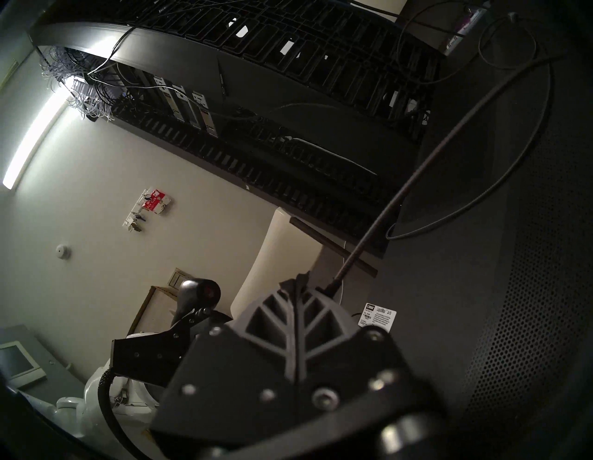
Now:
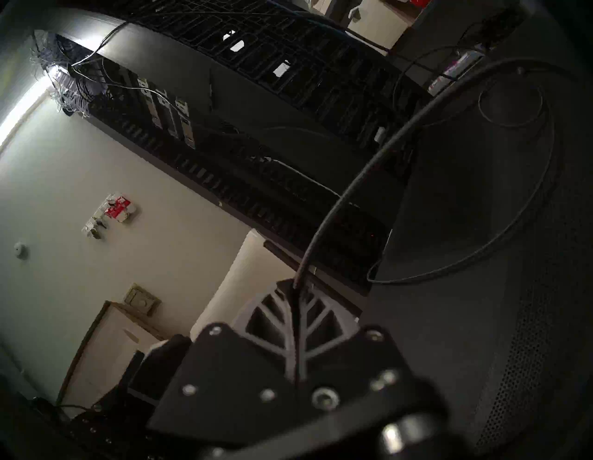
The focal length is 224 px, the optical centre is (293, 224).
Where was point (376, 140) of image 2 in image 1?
[391, 106]
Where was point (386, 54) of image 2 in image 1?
[396, 19]
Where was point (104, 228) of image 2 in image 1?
[143, 221]
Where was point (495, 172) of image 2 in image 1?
[497, 124]
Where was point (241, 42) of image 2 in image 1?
[244, 28]
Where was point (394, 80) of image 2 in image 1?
[398, 40]
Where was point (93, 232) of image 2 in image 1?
[133, 226]
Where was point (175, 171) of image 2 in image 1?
[202, 161]
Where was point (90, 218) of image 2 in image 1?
[129, 213]
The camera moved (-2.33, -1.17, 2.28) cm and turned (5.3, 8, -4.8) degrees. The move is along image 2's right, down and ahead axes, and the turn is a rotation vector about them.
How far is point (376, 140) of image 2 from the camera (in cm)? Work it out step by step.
In image 1: (391, 106)
Lens distortion: too large to triangulate
Depth ≈ 41.2 cm
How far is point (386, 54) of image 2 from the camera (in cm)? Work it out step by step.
In image 1: (396, 19)
Lens distortion: too large to triangulate
Depth ≈ 95.8 cm
